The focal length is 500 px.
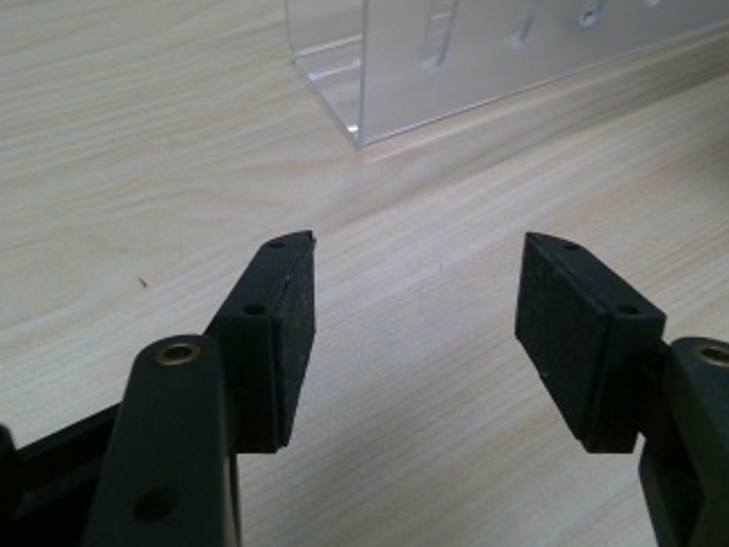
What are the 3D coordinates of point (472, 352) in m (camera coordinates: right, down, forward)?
(0.033, 0.024, 0.149)

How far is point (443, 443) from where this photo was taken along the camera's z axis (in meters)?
0.135

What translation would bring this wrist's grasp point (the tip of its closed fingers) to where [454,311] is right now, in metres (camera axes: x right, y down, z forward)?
(0.014, 0.010, 0.046)

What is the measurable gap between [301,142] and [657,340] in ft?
0.505

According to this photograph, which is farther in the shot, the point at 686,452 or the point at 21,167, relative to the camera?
the point at 21,167

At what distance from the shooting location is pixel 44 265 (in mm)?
160

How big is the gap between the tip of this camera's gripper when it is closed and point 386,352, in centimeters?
4.4

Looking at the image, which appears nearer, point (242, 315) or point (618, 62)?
point (242, 315)

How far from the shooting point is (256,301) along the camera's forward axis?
8.0cm

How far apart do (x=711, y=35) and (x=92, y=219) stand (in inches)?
12.10

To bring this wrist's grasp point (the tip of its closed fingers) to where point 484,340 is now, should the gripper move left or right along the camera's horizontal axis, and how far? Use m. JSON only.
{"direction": "right", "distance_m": 0.022}

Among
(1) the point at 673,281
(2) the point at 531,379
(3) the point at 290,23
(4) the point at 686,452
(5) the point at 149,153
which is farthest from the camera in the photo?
(3) the point at 290,23

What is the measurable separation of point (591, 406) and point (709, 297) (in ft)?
0.394

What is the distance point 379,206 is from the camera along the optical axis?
17.9 centimetres

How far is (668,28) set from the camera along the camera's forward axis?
0.235m

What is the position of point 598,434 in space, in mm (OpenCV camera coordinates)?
(38, 26, 78)

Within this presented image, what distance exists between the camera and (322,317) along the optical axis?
154 millimetres

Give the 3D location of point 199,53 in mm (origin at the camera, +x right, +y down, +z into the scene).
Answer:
(-74, -98, 223)

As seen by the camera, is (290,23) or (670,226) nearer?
(670,226)

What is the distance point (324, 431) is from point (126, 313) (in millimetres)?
71

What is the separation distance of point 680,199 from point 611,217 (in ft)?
0.108

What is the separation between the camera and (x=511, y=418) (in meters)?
0.139

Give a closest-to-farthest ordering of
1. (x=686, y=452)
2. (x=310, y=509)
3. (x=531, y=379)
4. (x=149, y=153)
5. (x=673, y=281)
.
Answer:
(x=686, y=452) → (x=310, y=509) → (x=531, y=379) → (x=673, y=281) → (x=149, y=153)

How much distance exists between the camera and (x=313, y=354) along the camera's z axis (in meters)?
0.147

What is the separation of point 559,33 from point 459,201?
0.085 metres

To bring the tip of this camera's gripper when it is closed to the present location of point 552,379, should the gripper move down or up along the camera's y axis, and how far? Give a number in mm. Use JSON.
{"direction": "down", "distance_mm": 17}

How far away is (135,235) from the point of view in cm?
16.8
